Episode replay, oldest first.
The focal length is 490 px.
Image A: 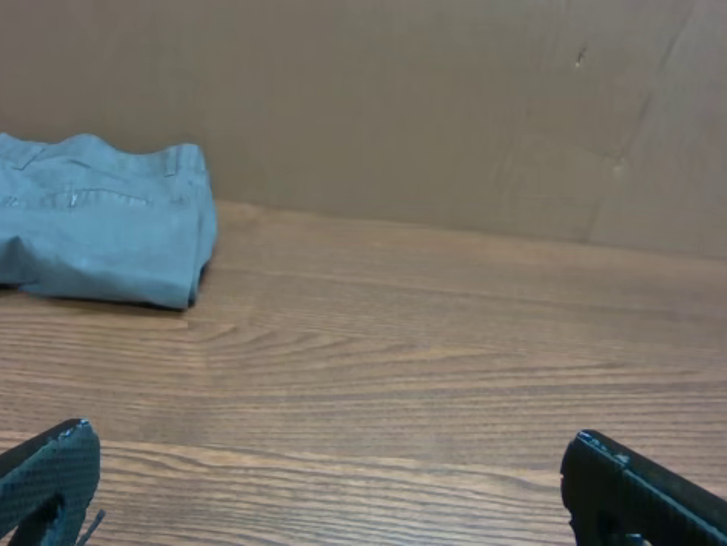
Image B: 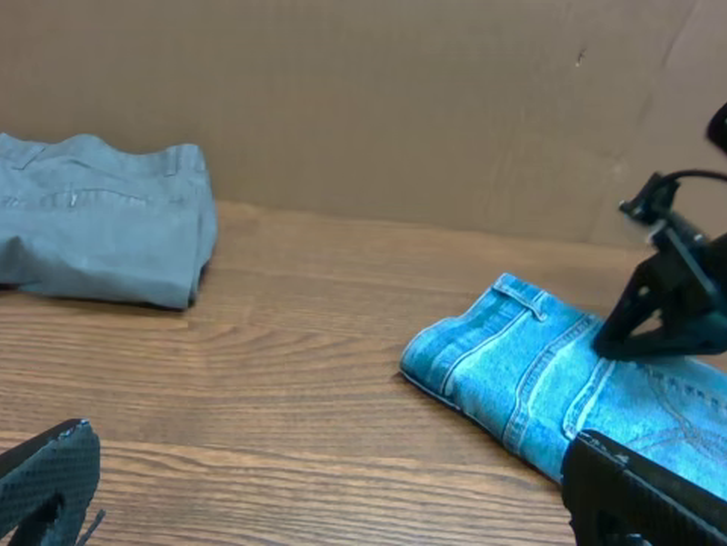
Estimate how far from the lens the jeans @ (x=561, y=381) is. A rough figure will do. 36 centimeters
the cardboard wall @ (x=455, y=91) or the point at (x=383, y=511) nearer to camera the point at (x=383, y=511)
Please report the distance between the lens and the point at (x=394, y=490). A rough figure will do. 28 centimeters
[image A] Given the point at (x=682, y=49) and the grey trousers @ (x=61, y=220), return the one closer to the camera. the grey trousers @ (x=61, y=220)
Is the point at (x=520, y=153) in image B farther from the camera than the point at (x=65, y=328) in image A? yes
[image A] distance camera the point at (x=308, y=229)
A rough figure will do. 57 centimeters
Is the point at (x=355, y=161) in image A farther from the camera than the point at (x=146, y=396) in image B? yes
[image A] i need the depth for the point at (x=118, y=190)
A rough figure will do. 46 centimeters
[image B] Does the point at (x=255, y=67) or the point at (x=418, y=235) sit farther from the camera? the point at (x=418, y=235)
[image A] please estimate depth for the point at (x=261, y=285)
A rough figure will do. 45 centimeters
